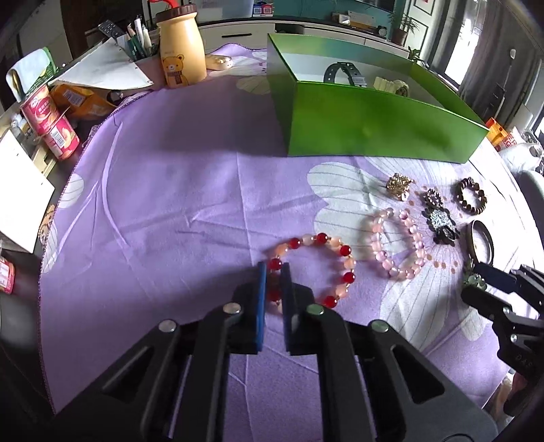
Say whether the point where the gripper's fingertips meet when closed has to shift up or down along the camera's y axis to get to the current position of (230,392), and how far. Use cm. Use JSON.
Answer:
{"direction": "down", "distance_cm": 6.9}

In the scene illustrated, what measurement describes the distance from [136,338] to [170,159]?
156mm

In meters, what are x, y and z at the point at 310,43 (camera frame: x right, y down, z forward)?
(0.059, -0.263, 0.233)

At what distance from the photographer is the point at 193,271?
126 millimetres

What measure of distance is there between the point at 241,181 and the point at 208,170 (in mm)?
32

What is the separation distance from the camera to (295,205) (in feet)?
0.51

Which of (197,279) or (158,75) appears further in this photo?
(158,75)

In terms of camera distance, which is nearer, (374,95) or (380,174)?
(374,95)

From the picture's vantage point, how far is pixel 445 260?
13.4cm

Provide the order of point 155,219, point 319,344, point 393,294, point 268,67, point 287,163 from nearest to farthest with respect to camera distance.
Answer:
point 319,344, point 393,294, point 155,219, point 287,163, point 268,67

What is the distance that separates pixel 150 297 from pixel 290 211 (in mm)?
118

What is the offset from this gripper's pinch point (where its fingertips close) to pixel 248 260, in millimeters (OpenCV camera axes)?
(-15, -6, 2)

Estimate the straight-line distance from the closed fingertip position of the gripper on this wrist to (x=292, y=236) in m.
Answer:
0.03

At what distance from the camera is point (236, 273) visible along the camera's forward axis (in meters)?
0.13

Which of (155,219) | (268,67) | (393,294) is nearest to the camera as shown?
(393,294)

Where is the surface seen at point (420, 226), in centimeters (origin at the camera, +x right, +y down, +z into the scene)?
(13.1, 0.9, 15.1)

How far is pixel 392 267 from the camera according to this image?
0.13m

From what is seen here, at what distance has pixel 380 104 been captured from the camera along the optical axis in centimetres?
13.3

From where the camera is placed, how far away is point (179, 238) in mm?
137

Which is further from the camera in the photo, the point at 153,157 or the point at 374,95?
the point at 153,157

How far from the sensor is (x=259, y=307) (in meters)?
0.08

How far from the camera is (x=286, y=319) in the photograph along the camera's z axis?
0.255 ft

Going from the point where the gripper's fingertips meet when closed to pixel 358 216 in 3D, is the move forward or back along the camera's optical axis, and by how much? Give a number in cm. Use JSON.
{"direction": "forward", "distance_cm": 2.3}

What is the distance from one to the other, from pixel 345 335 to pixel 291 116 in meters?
0.15

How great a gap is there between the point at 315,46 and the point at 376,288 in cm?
33.2

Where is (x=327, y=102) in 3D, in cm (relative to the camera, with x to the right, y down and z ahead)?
(4.1, -8.3, 13.3)

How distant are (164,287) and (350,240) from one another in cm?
13.3
